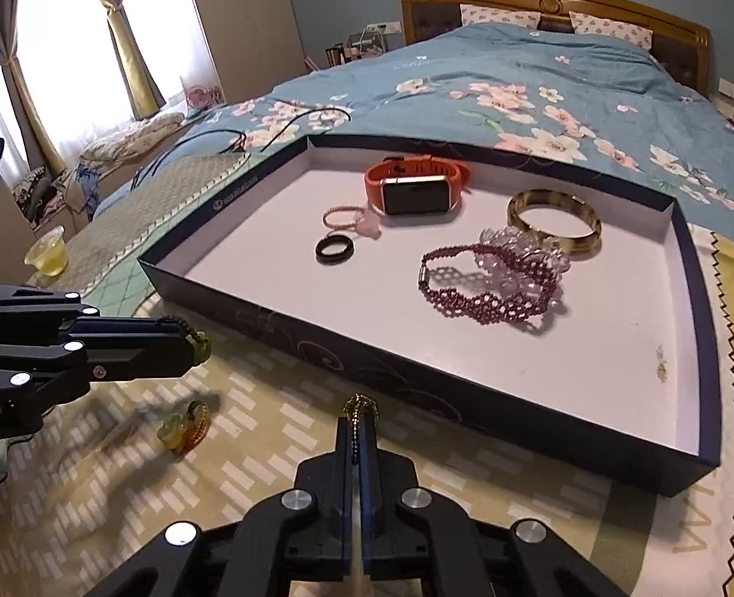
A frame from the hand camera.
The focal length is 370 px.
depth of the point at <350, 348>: 0.129 m
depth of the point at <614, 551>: 0.081 m
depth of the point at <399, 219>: 0.229 m
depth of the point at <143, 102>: 1.844 m
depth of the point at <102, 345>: 0.113 m
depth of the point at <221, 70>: 1.947 m
